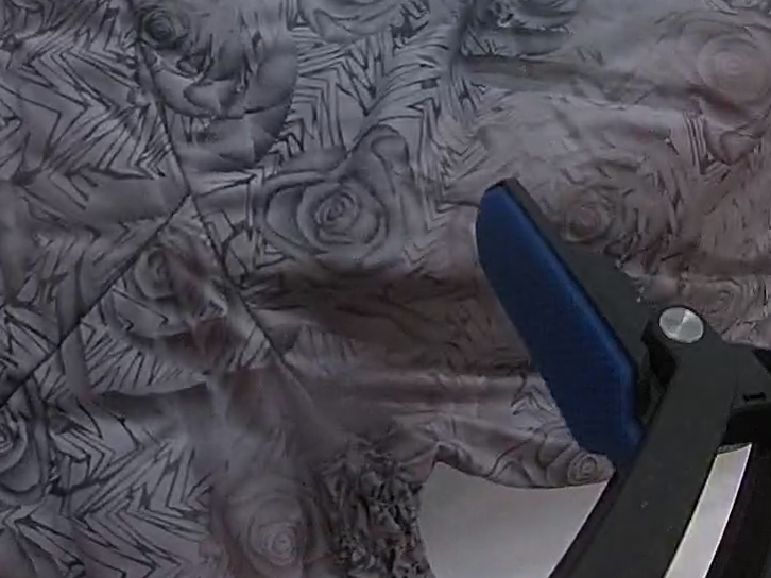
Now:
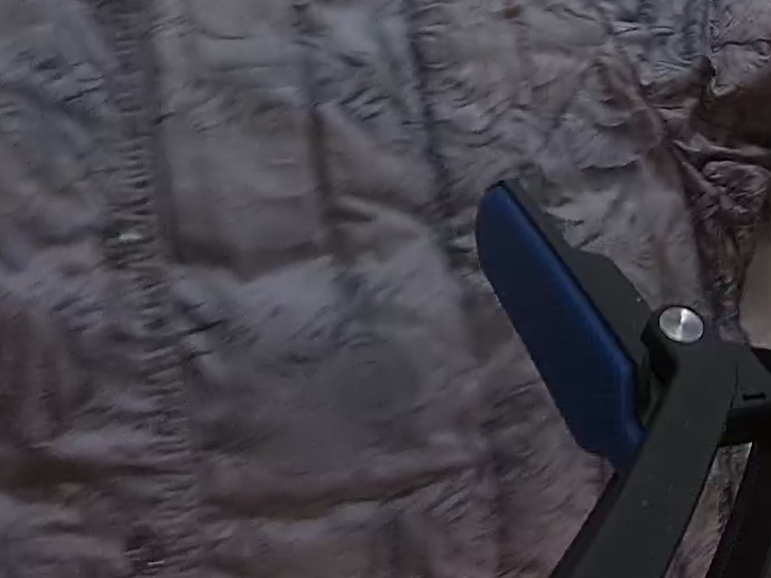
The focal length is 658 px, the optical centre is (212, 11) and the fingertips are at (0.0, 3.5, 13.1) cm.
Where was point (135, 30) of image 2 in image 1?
out of view
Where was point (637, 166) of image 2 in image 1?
[199, 394]
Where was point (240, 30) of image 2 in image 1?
out of view
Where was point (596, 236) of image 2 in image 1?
[105, 480]
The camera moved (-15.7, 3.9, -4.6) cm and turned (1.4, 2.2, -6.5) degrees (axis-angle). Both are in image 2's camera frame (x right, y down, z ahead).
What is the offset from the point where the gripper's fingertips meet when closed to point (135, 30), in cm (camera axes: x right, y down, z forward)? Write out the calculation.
In image 1: out of view, so can't triangulate
Depth by eye ≈ 19.0 cm
Right of the camera = (x − centre x) × depth ÷ focal length = (135 − 212) × 19.0 ÷ 658 = -2.2 cm
Down from the camera = (y − centre y) × depth ÷ focal length = (30 − 11) × 19.0 ÷ 658 = 0.5 cm
Offset = (right, down, depth) − fingertips = (-2.2, 0.5, 19.0) − (0.0, 3.5, 13.1) = (-2.2, -3.0, 5.9) cm
Between the fingers? no
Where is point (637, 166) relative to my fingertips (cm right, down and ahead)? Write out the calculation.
In image 1: (199, 394)
Lens distortion: too large to triangulate
Depth by eye ≈ 17.5 cm
Right of the camera ≈ 13.7 cm
Down from the camera ≈ 5.0 cm
Offset = (right, down, depth) − fingertips = (13.7, 5.0, 17.5) − (0.0, 3.5, 13.1) = (13.7, 1.5, 4.4) cm
Between the fingers? no
